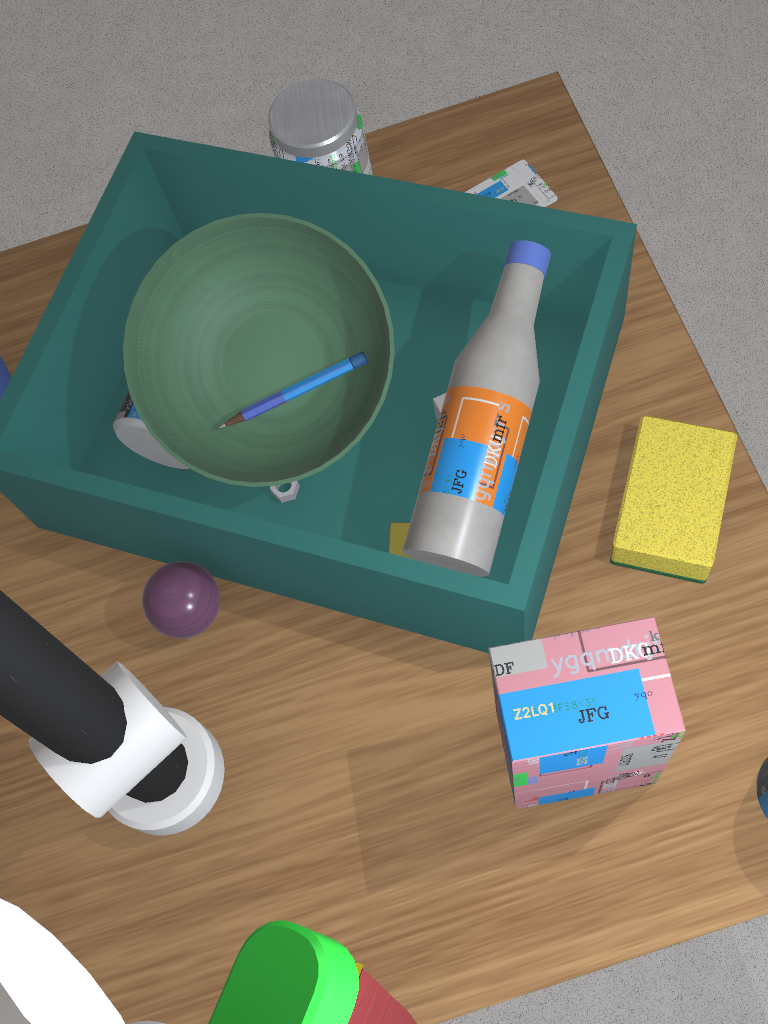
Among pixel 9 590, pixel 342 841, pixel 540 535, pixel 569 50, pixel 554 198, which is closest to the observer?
pixel 540 535

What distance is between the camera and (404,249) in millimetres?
900

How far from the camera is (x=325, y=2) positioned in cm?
238.9

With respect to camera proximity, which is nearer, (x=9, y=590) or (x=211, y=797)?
(x=211, y=797)

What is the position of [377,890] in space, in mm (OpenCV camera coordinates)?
(-4, 255, 761)

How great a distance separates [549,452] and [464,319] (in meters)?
0.224

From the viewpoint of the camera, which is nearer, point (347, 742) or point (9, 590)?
point (347, 742)

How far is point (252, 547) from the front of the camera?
76.3 centimetres

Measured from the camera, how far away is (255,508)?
881mm

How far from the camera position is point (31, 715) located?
23.68 inches

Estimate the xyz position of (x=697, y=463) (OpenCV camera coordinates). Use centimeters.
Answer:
(22.6, -3.5, 81.4)

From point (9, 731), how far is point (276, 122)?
0.513 m

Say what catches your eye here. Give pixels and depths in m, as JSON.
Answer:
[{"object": "box", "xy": [585, 711], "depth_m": 0.626}, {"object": "pencil", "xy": [298, 389], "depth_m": 0.827}]

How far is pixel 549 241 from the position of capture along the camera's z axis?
831 millimetres

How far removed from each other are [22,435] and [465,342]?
1.156 feet

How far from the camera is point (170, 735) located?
681 mm

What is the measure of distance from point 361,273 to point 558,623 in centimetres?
28.8

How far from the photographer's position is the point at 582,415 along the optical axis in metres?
0.759
